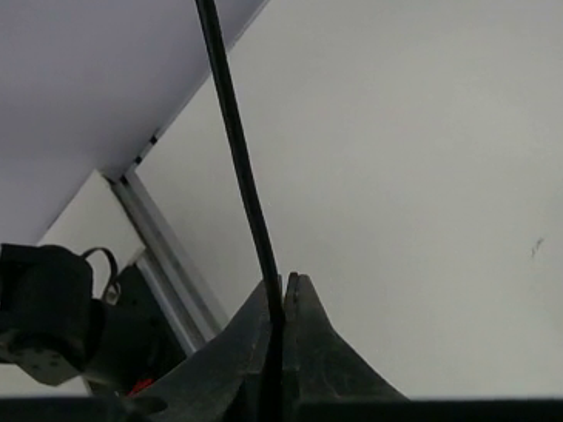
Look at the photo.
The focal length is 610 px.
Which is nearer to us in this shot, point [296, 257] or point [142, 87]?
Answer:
Point [296, 257]
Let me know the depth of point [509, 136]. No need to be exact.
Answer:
39 centimetres
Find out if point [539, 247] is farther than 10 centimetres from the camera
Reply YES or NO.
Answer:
YES
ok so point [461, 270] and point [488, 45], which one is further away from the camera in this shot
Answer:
Point [488, 45]
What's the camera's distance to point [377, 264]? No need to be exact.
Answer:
41 centimetres
